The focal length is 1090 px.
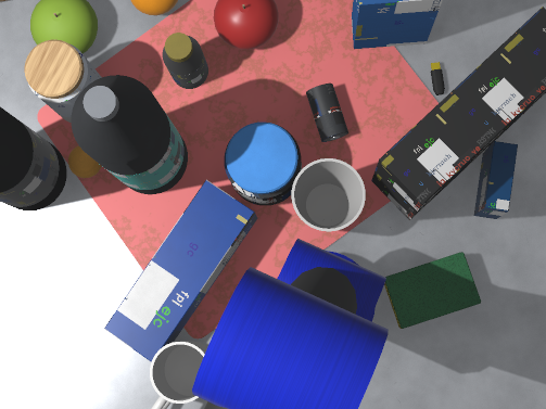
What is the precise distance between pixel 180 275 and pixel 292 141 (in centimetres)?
19.2

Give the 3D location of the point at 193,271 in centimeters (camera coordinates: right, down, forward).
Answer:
(-8.7, 7.4, 119.7)

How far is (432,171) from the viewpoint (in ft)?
3.64

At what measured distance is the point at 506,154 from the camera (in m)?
1.19

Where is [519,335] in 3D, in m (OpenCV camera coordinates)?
(0.279, 0.149, 1.244)

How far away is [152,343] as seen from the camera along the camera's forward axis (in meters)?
1.19

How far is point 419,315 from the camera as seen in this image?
1.22m

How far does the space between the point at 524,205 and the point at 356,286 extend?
30.4cm

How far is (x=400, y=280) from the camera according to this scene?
122.7 centimetres

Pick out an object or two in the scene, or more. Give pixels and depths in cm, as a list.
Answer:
- mug [175, 374]: 125.0 cm
- battery [327, 112]: 124.8 cm
- box [477, 113]: 111.4 cm

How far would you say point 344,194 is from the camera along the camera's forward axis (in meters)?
1.26

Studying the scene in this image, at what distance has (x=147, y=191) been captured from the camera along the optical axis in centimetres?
125.1

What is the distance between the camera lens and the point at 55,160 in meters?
1.23
